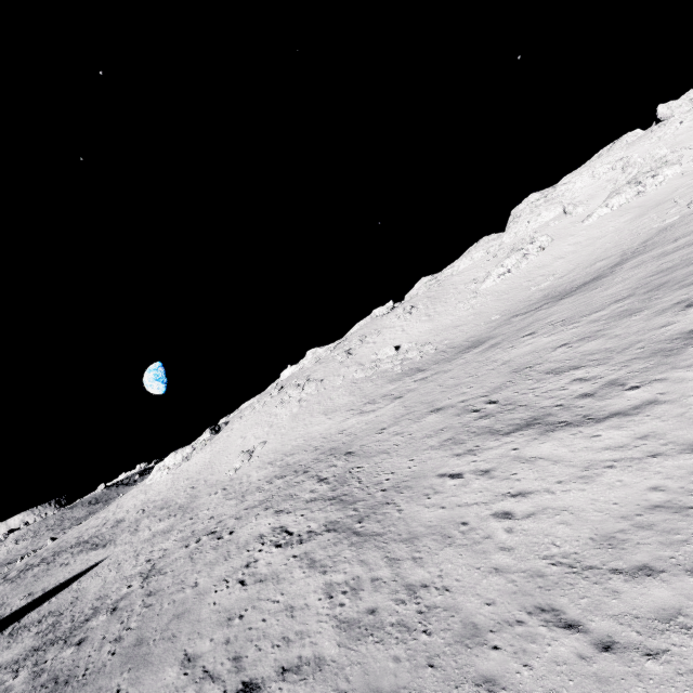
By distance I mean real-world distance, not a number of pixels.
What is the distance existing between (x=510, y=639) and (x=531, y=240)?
53.8 meters

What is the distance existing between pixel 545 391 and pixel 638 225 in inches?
1389

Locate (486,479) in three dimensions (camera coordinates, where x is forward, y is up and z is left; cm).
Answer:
(1334, -511, -540)

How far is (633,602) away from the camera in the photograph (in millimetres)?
7070

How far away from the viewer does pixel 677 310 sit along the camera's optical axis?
55.4 feet

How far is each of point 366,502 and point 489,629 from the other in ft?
27.7

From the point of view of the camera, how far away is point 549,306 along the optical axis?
104 ft

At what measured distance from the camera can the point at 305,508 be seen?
18797 millimetres

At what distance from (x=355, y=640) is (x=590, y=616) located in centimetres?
584

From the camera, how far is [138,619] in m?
16.3

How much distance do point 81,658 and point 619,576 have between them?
21457 millimetres

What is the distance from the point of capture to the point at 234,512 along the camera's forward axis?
25.4m

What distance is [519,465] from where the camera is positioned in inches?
516

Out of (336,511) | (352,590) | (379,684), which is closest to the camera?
(379,684)

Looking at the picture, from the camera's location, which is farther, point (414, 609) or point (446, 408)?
point (446, 408)

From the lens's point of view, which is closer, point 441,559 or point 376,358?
point 441,559

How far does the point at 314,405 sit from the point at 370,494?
2626 cm

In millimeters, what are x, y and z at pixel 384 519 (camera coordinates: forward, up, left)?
(14203, -7079, -1576)

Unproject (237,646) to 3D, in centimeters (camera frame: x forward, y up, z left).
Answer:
(1126, -976, 354)

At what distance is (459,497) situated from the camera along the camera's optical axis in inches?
517

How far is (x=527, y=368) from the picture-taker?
20.5 m

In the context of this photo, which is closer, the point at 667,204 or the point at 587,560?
the point at 587,560

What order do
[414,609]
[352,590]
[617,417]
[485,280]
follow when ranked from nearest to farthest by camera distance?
[414,609] → [352,590] → [617,417] → [485,280]
